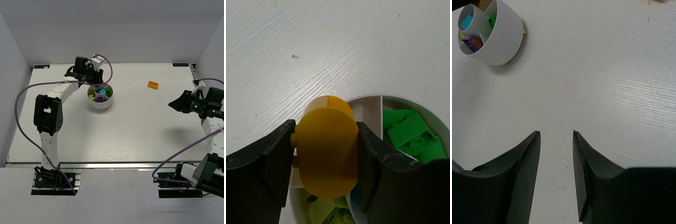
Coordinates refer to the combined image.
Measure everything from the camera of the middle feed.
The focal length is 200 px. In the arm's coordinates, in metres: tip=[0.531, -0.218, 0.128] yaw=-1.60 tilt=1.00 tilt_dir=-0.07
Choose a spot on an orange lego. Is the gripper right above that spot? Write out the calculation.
Orange lego: at (327, 152)
Where the gripper would land: (325, 125)
Error right in the image ~ 0.001 m
Error up in the image ~ -0.016 m
Image right, in the arm's axes = (cos(yaw), sin(yaw)) = (cos(-1.60), sin(-1.60)) = (-0.029, -1.000)
Image up, in the arm's axes = (-sin(yaw), cos(yaw)) = (1.000, -0.029)
Move = error right * image right + error up * image up = 0.001 * (-0.029, -1.000) + (-0.016) * (1.000, -0.029) = (-0.016, -0.001) m
Goal = tip + move = (0.531, -0.218) + (-0.016, -0.001) = (0.515, -0.219) m
Length of the move = sqrt((-0.016)**2 + (-0.001)**2) = 0.016 m
Lined up (within 0.02 m)? 0.016 < 0.02, so yes
